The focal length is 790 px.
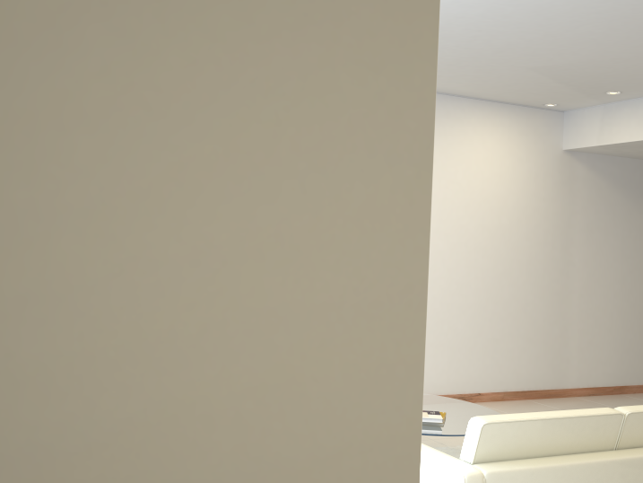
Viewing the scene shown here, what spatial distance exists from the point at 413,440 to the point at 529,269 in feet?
26.0

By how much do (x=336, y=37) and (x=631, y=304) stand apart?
9.22 metres

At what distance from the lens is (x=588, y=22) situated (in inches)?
217

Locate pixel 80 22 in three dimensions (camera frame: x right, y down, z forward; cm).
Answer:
(-27, -24, 88)

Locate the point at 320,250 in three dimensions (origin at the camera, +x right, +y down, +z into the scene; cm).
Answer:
(0, 1, 102)

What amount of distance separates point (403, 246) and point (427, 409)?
5.01 metres

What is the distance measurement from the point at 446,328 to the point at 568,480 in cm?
497

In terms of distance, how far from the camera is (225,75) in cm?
95

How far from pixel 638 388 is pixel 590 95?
3685 millimetres

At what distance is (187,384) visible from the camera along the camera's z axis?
940 millimetres

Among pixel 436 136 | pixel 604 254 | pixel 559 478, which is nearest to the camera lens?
pixel 559 478

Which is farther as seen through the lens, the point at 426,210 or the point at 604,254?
the point at 604,254

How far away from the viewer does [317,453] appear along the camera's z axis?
1.02 m

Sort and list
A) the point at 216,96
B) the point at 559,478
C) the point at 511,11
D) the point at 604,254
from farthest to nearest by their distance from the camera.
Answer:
1. the point at 604,254
2. the point at 511,11
3. the point at 559,478
4. the point at 216,96

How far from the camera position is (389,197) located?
1.06 meters

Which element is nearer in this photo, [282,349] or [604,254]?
[282,349]

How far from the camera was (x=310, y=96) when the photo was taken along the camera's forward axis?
3.30 ft

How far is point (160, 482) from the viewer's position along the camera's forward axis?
0.93 meters

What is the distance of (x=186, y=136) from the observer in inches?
36.8

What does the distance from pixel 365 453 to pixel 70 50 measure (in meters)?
0.62

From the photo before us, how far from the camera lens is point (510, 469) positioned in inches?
123

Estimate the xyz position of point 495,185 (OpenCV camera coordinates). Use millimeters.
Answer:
(1852, -598, 8499)

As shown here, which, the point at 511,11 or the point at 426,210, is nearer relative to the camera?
the point at 426,210
